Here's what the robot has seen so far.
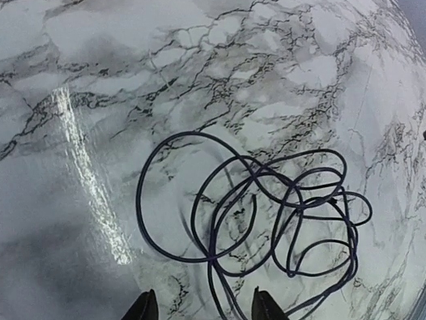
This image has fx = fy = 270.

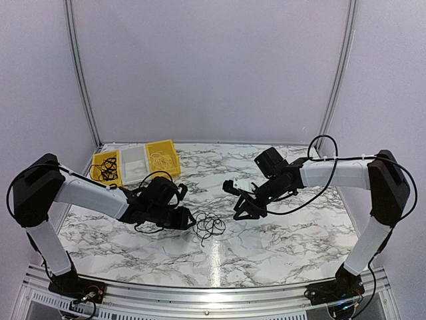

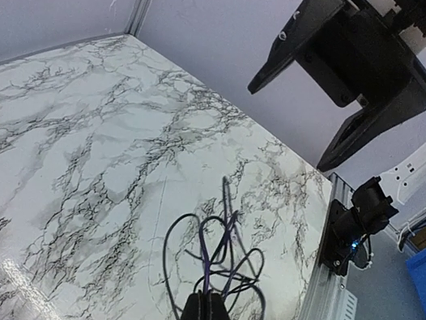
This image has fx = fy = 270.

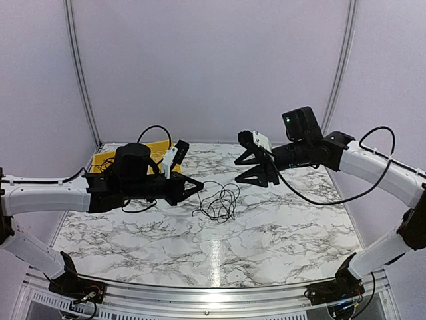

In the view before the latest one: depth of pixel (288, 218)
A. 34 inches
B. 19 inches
B
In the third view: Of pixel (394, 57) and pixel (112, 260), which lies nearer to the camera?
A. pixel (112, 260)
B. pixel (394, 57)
B
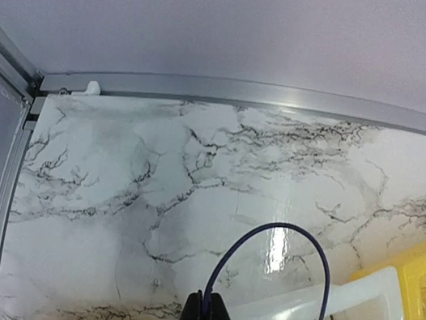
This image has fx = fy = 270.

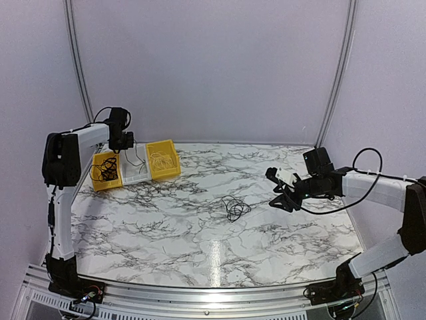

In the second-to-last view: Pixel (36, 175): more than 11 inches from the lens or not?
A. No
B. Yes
A
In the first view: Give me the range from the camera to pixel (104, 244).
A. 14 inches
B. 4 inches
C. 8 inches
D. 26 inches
B
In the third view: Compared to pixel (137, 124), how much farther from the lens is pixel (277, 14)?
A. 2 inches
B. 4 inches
B
